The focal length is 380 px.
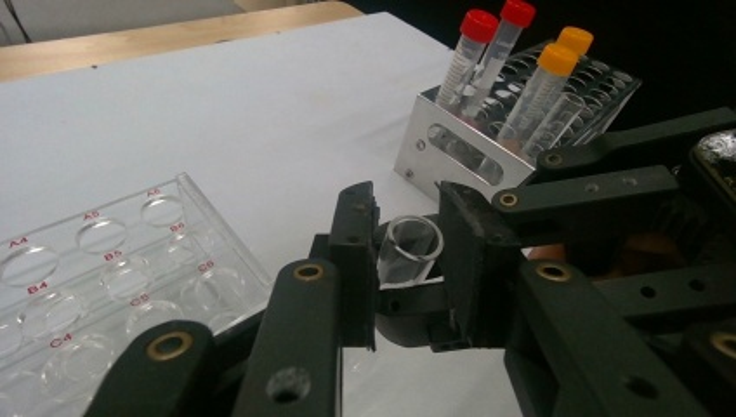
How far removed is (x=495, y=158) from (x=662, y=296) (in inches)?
7.13

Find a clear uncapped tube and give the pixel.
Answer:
(408, 251)

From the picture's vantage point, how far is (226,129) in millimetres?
316

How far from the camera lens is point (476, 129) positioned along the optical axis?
25.2cm

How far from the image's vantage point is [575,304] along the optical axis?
0.06 metres

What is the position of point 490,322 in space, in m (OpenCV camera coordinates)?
(0.025, 0.024, 0.078)

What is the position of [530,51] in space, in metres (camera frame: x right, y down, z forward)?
(0.162, -0.156, 0.372)

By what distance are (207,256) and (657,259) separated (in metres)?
0.16

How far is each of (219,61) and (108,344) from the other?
13.14 inches

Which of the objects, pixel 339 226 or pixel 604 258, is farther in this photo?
pixel 604 258

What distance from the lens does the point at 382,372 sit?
20.5 cm

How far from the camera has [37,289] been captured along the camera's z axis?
0.434 ft

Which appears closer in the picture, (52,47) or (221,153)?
(221,153)

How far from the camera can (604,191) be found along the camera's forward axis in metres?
0.10

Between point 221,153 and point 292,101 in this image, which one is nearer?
point 221,153

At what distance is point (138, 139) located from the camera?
28.8 centimetres

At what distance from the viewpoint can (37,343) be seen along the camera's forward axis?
0.12m

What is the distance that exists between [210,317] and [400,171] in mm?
208
